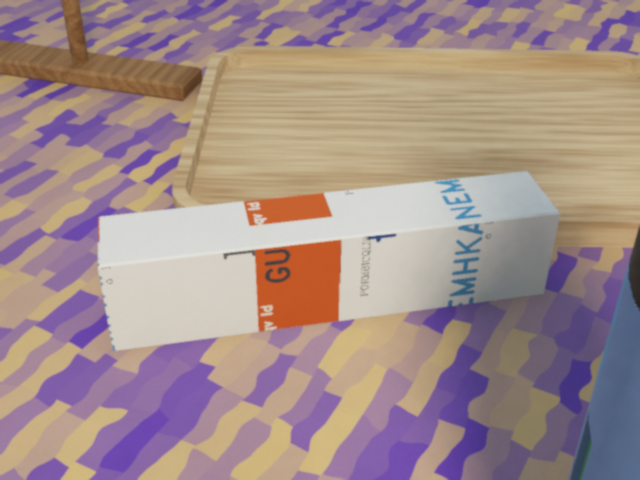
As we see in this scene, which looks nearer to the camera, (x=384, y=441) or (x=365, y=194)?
(x=384, y=441)

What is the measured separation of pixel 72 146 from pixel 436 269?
0.795 ft

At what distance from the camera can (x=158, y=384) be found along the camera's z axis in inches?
13.60

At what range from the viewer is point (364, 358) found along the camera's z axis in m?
0.358

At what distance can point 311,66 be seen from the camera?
580mm

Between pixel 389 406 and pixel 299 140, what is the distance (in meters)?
0.208

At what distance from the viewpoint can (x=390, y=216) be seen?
0.362 m

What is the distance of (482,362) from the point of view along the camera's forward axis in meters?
0.357

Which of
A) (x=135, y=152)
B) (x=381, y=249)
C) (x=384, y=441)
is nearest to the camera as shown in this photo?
(x=384, y=441)

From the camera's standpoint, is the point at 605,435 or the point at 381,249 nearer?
the point at 605,435

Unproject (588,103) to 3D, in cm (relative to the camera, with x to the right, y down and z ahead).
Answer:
(16.9, -8.6, 54.1)

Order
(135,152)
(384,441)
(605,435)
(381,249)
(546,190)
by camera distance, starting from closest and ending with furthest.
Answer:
(605,435), (384,441), (381,249), (546,190), (135,152)

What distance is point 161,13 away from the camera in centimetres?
66.5

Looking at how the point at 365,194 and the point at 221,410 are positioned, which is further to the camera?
the point at 365,194

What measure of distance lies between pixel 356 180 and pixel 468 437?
181 mm

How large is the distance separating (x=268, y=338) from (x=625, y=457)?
0.219 metres

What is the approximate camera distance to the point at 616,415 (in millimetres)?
166

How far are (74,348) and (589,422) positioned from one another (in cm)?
24.0

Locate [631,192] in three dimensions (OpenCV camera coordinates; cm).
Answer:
(16.6, -2.5, 45.8)

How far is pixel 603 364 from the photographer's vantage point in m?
0.177

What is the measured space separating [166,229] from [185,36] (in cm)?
31.4

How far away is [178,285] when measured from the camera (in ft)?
1.138

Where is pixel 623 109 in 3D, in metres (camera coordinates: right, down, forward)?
(0.189, -0.081, 0.534)
